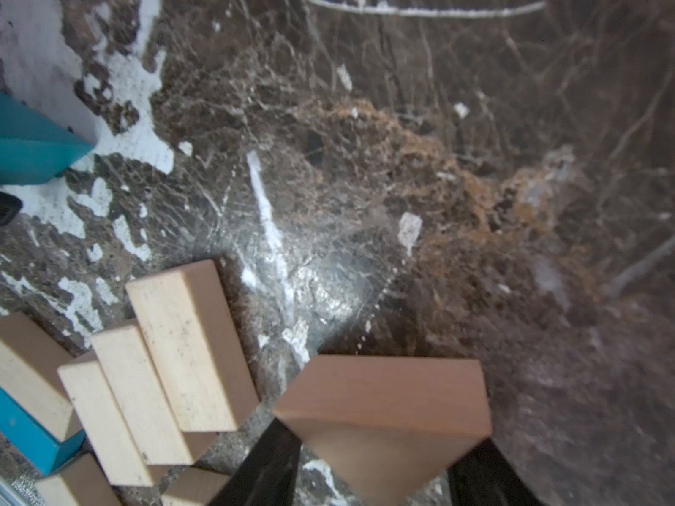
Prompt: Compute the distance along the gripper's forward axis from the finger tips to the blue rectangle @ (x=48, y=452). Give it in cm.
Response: 2.4 centimeters.

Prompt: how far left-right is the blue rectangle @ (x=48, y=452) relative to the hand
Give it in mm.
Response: Left 166 millimeters.

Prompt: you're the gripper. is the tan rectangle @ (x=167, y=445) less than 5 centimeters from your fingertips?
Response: No.

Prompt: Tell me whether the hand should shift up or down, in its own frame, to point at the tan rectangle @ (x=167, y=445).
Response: Down.

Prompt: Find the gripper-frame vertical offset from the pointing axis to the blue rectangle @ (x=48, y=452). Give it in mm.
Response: Down 62 millimeters.

